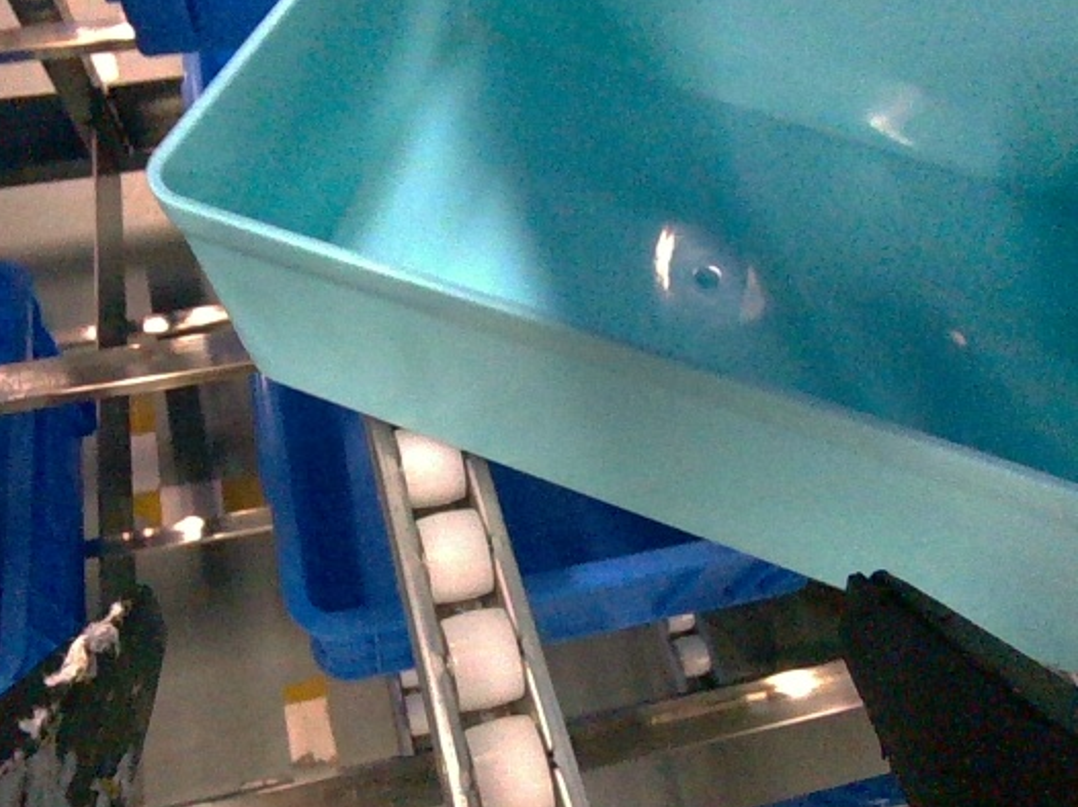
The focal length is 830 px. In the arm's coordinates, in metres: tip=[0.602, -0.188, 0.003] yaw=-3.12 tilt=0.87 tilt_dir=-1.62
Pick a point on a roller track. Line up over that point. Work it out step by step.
Roller track: pixel (474, 674)
Spot straight below the gripper: (434, 665)
Offset right in the image ≈ 0.012 m
Offset up in the image ≈ -0.003 m
Image right, in the arm's axes = (cos(yaw), sin(yaw)) = (cos(-3.12), sin(-3.12)) = (-1.000, -0.022)
Image up, in the arm's axes = (-sin(yaw), cos(yaw)) = (0.022, -1.000)
Move = offset right × image right + offset up × image up = 0.012 × (-1.000, -0.022) + (-0.003) × (0.022, -1.000) = (-0.012, 0.003) m
Goal = tip + move = (0.602, -0.188) + (-0.012, 0.003) = (0.590, -0.185) m
Distance to move = √((-0.012)² + 0.003²) = 0.012 m
Lined up before the move (within 0.02 m)? 0.012 < 0.02, so yes
